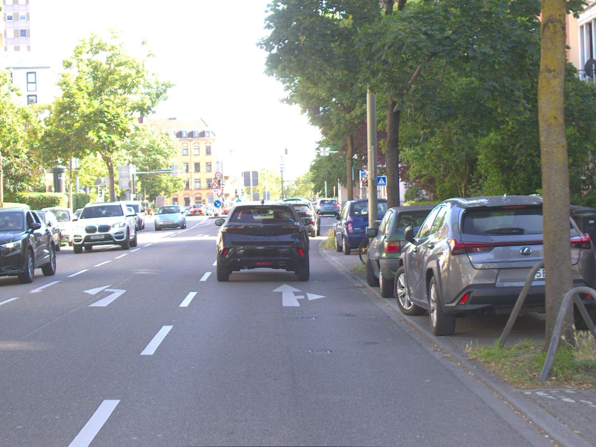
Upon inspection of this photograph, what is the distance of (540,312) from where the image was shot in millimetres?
13621

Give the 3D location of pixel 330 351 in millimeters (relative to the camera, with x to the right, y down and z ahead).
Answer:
(333, 1310, 13198)

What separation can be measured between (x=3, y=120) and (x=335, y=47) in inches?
690

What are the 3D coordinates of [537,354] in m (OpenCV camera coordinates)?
(2.20, 1.19, 11.79)

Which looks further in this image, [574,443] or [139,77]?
[139,77]

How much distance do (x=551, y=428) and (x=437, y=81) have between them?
17409 millimetres

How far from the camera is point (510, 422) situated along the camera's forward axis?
898cm

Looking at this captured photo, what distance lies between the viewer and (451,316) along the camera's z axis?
45.4 ft

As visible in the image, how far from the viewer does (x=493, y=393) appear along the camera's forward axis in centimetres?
1028

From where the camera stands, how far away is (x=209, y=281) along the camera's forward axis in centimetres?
2444

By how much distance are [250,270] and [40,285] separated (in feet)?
14.1

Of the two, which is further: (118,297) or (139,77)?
(139,77)

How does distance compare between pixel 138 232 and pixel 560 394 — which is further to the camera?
pixel 138 232

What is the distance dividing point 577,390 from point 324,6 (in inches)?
601

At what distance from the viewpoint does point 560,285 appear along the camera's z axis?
11390 millimetres

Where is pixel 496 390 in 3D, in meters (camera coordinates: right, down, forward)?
(1.63, 1.36, 10.47)

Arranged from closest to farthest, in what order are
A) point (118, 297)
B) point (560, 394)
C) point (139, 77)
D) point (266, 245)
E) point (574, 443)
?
point (574, 443)
point (560, 394)
point (118, 297)
point (266, 245)
point (139, 77)

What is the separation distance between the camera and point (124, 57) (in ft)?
223

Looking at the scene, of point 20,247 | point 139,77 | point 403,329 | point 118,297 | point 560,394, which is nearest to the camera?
point 560,394

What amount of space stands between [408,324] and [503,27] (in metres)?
8.00

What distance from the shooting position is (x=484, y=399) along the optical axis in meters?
9.98

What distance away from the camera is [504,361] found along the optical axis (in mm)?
11658

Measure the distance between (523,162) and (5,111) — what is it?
17.2m
